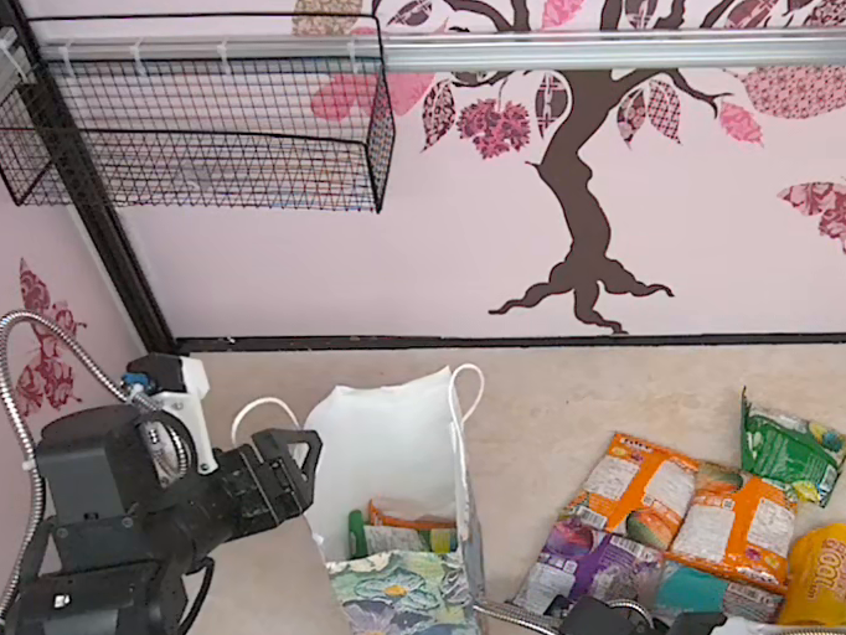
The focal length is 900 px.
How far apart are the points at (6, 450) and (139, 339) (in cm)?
73.5
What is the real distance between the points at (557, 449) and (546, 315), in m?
0.221
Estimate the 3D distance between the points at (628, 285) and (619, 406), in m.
0.175
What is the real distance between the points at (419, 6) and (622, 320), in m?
0.496
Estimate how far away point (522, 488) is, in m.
1.085
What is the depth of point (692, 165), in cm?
108.5
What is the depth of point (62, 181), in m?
1.013
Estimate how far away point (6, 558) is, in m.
0.535
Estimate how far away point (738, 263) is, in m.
1.207
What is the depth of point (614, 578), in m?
0.965
